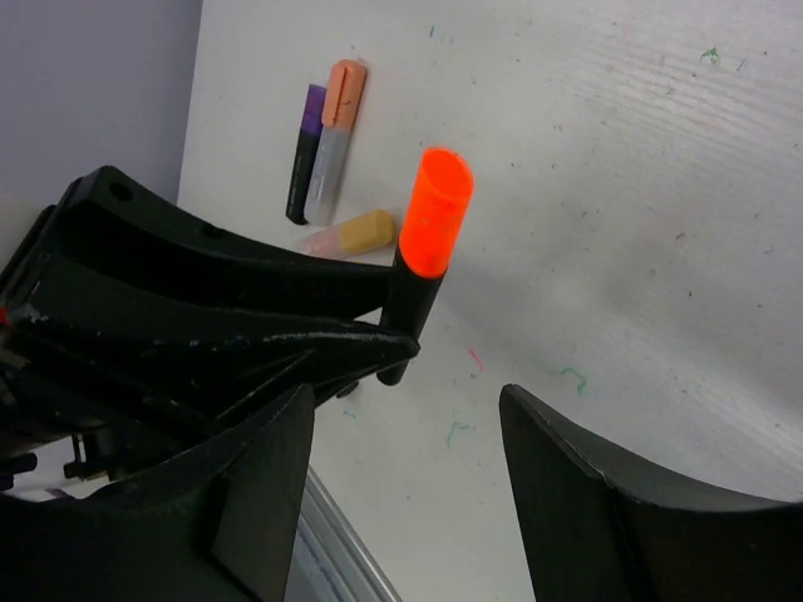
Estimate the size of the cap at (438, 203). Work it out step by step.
Actual span: about 3.9 cm
Edges: (418, 274), (454, 151)
Span in pixels = sqrt((454 - 418)^2 + (274 - 151)^2) = 128 px
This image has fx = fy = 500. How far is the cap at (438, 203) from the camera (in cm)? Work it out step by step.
Distance = focal length * actual span / span in pixels = 500 * 3.9 / 128 = 15.2 cm
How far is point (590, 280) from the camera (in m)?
0.23
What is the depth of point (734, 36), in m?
0.18
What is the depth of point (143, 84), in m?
0.56
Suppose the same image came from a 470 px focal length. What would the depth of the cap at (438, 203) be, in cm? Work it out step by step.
Distance = focal length * actual span / span in pixels = 470 * 3.9 / 128 = 14.3 cm
